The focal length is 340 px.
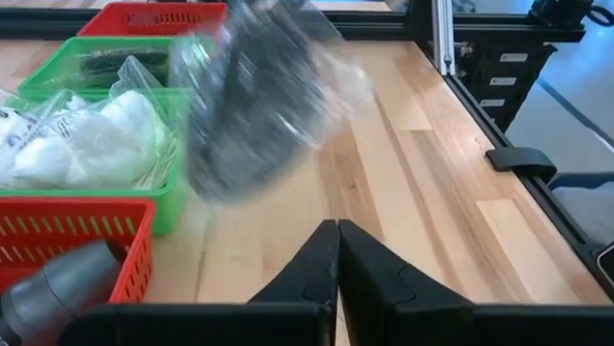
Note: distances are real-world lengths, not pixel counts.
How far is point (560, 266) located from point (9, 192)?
36.3cm

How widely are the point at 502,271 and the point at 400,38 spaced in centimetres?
40.3

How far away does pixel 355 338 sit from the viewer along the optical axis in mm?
80

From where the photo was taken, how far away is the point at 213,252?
238mm

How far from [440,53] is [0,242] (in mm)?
491

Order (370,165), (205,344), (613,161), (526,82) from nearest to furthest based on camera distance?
(205,344), (370,165), (526,82), (613,161)

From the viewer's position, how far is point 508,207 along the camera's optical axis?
0.909 feet

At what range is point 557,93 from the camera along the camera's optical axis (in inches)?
85.36

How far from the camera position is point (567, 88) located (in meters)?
2.22

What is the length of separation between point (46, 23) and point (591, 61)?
3.36m

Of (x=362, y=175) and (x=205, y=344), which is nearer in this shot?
(x=205, y=344)

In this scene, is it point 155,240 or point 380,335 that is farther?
point 155,240

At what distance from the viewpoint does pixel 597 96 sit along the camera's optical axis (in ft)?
7.05

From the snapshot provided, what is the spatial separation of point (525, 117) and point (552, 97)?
0.38 m

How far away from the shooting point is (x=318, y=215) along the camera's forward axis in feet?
0.87

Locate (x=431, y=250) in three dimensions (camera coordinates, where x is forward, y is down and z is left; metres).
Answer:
(0.245, 0.057, -0.091)

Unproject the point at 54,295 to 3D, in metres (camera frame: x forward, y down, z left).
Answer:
(0.169, 0.062, 0.128)

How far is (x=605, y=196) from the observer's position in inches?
22.24

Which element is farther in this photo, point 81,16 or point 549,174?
point 81,16

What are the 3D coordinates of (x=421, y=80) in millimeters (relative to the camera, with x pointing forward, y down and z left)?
(433, -120, -149)

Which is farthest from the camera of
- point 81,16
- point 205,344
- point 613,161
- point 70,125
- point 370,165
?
point 613,161

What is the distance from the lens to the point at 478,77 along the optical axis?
56.5 centimetres

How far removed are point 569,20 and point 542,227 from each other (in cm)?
45.2
